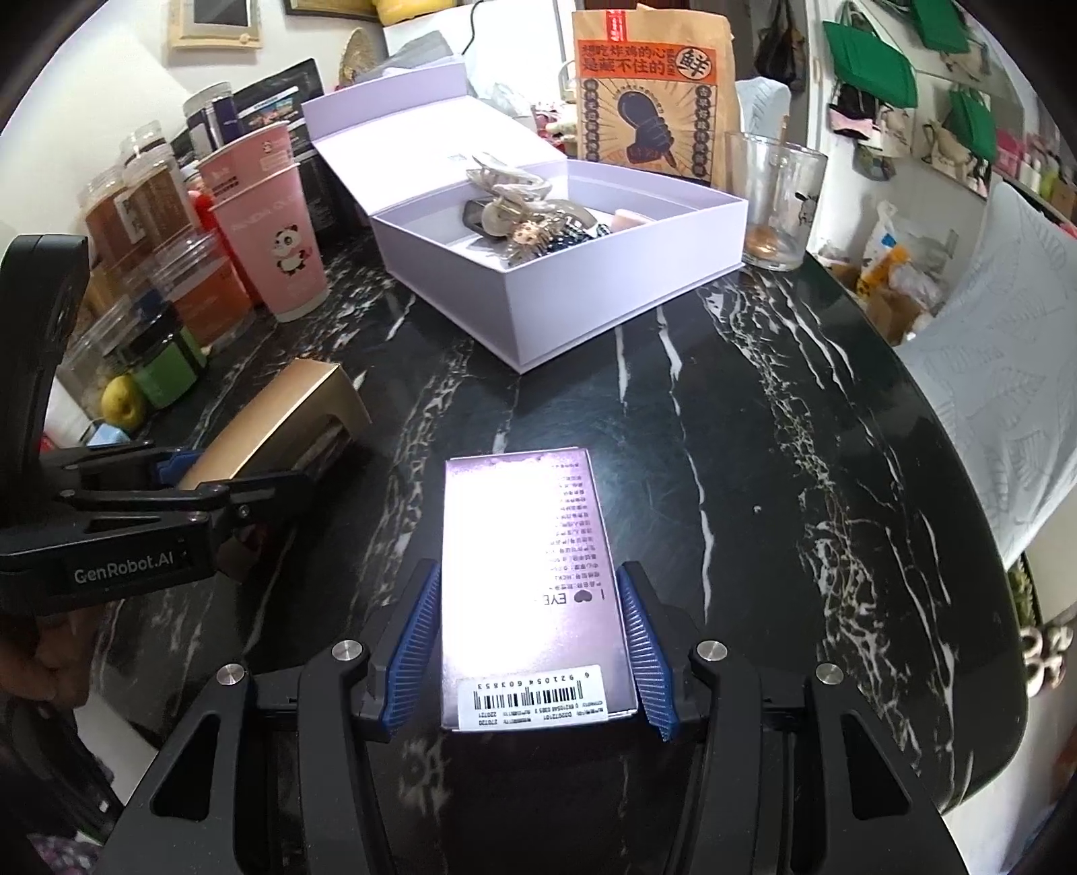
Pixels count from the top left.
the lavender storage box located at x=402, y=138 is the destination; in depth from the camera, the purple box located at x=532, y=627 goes farther
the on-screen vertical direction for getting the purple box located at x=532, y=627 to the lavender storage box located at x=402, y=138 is up
